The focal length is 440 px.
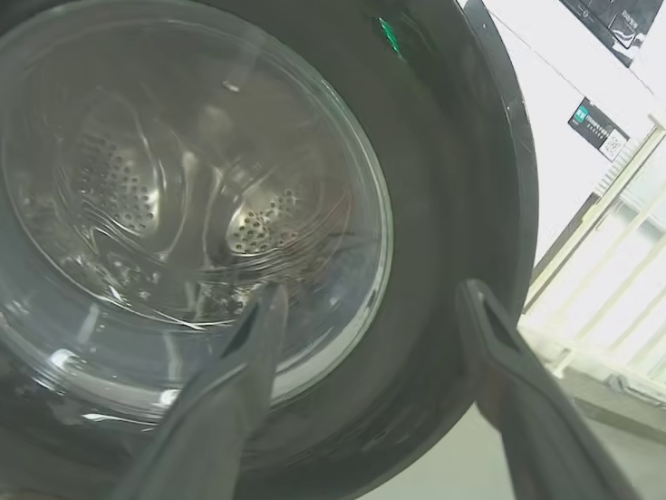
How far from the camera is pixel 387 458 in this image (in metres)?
0.362

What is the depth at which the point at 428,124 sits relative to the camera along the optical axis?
0.968ft

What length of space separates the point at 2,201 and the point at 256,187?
0.600 feet

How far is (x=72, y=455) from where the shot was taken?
1.213ft

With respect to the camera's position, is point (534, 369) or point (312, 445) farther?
point (312, 445)

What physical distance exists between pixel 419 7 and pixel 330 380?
0.292 m

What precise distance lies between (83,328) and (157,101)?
0.199 meters

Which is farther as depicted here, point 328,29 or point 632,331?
point 632,331

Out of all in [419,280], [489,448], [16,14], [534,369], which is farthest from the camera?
[489,448]

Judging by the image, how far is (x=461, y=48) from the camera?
0.259 m

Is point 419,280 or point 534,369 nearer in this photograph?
point 534,369

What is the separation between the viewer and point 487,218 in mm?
312

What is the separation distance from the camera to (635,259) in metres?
1.681

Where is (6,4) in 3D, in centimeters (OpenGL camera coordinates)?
(-18.4, 13.8, -25.9)

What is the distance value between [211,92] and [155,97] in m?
0.041

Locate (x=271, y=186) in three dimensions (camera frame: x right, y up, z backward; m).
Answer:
(-0.047, 0.050, -0.359)

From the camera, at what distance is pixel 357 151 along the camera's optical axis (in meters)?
0.324

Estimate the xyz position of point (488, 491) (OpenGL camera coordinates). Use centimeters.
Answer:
(38.0, -58.8, -103.0)

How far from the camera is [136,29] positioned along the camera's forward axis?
0.288m

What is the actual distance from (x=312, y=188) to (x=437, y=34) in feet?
0.479

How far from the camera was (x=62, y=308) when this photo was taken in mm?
376

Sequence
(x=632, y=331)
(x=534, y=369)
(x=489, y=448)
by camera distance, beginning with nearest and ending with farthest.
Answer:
1. (x=534, y=369)
2. (x=489, y=448)
3. (x=632, y=331)

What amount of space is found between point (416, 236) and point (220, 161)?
162mm
